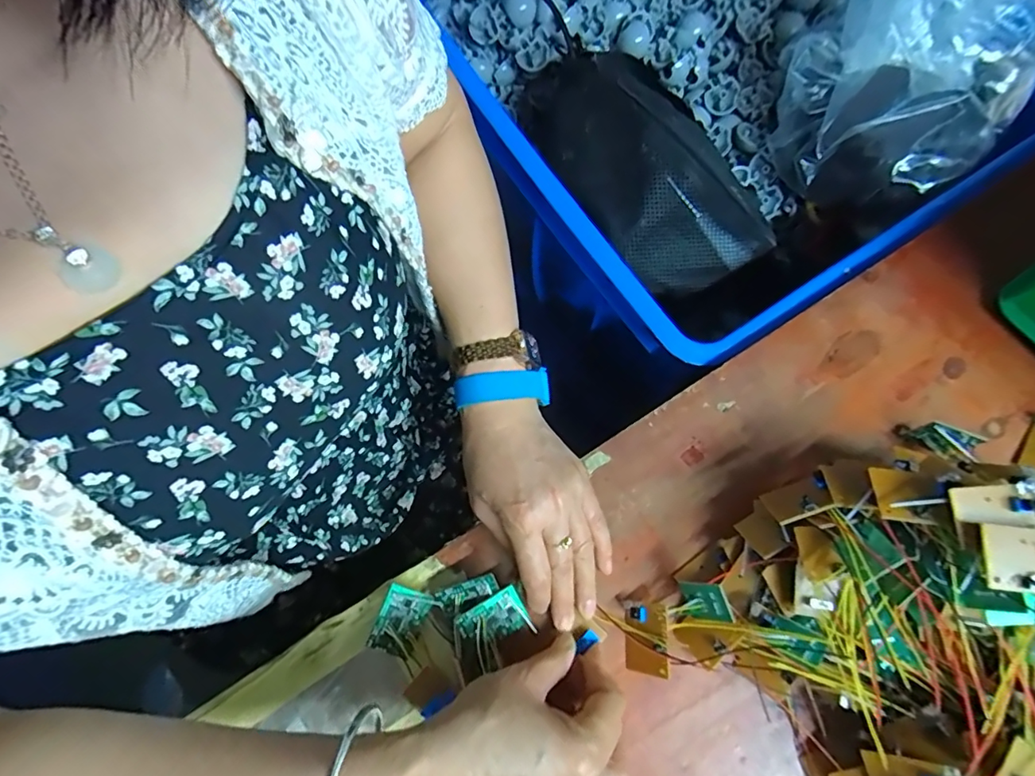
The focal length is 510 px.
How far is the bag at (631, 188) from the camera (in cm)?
46.1
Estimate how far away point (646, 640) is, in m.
0.329
